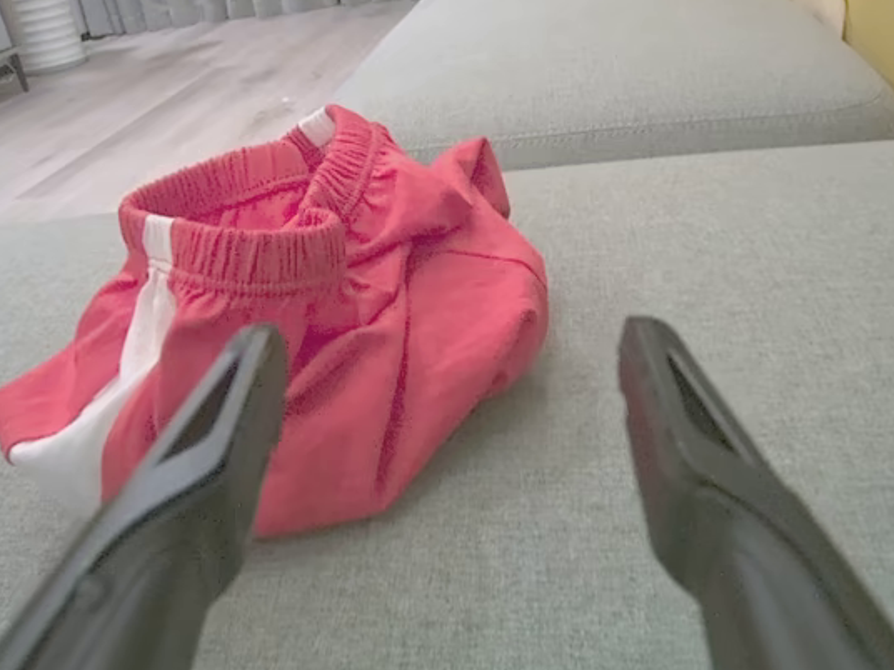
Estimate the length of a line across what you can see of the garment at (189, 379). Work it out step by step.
Real size ≈ 18.0 cm
Opposite edges: (7, 457), (522, 237)
Size in the image = sqrt((522 - 7)^2 + (457 - 237)^2) = 560 px
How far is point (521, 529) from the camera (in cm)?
23.8
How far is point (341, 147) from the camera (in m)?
0.294
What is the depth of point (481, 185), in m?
0.335
